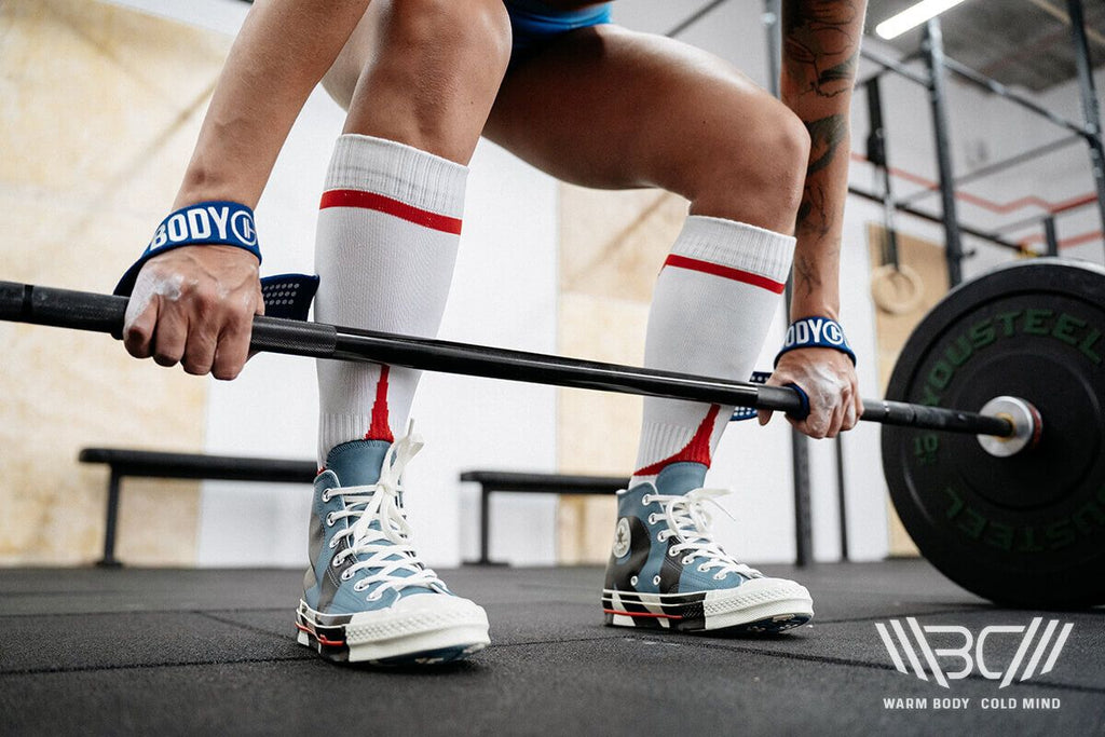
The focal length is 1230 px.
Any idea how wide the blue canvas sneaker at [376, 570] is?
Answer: ~9.9 centimeters.
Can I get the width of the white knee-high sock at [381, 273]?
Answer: ~11.9 centimeters.
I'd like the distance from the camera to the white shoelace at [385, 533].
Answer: ~102.9 centimeters.
